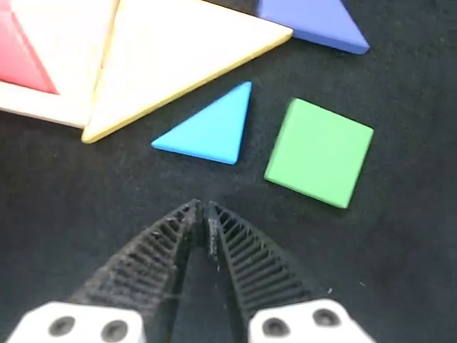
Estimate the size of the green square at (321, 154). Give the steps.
Real span ≈ 3.6 cm
Edges: (277, 137), (360, 169)
Span in pixels = √((360 − 277)² + (169 − 137)²) = 89 px
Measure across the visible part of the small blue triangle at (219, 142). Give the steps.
Real span ≈ 2.5 cm
Edges: (200, 111), (233, 163)
Span in pixels = √((233 − 200)² + (163 − 111)²) = 62 px
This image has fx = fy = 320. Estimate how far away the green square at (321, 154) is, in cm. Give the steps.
Distance = focal length × real span ÷ span in pixels = 320 × 3.6 ÷ 89 = 12.9 cm
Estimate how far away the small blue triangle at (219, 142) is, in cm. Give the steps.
Distance = focal length × real span ÷ span in pixels = 320 × 2.5 ÷ 62 = 12.9 cm
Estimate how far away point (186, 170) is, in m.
0.134
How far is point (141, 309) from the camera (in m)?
0.079
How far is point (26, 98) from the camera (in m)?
0.125
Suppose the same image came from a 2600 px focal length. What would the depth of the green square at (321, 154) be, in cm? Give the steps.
Distance = focal length × real span ÷ span in pixels = 2600 × 3.6 ÷ 89 = 105.2 cm
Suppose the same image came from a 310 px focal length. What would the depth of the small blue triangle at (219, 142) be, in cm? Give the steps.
Distance = focal length × real span ÷ span in pixels = 310 × 2.5 ÷ 62 = 12.5 cm
